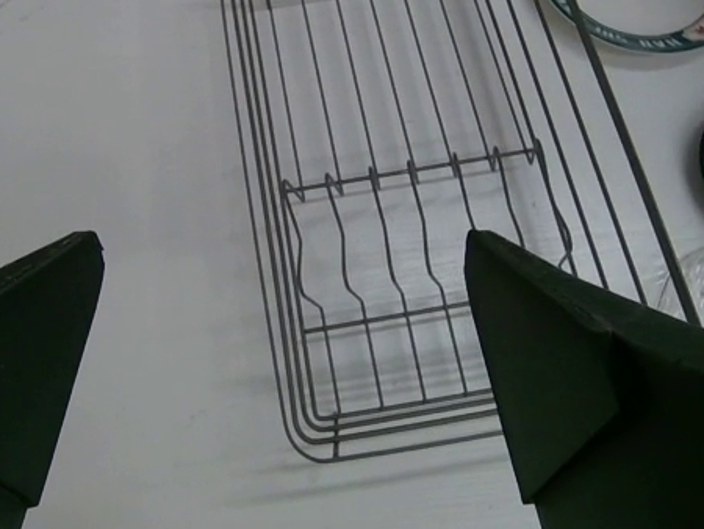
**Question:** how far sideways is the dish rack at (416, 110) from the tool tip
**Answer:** Right by 10.5 cm.

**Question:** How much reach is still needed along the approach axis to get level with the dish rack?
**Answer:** 29.2 cm.

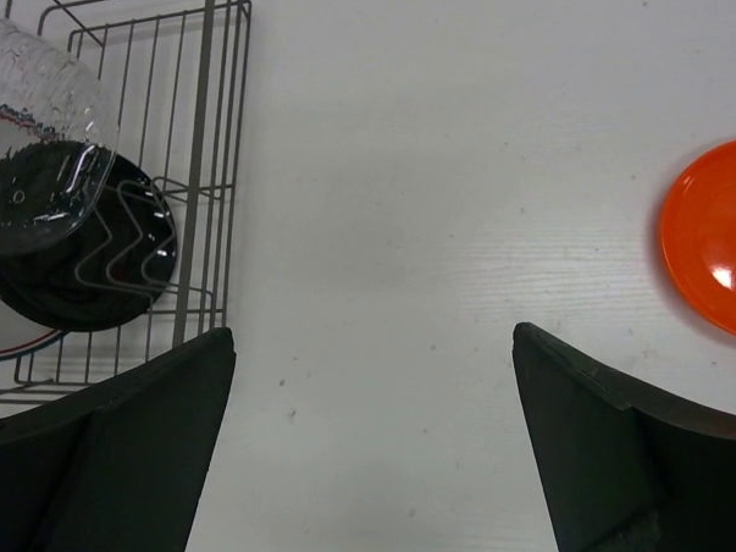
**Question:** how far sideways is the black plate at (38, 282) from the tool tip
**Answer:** Left by 24.5 cm.

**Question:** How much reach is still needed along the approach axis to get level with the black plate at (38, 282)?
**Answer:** 13.4 cm.

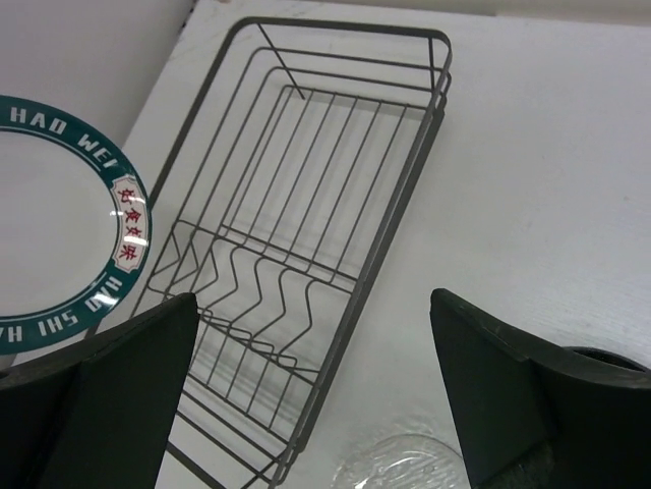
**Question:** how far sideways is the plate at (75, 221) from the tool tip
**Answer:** Left by 21.0 cm.

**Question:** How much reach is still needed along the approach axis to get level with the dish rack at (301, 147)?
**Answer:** 32.3 cm.

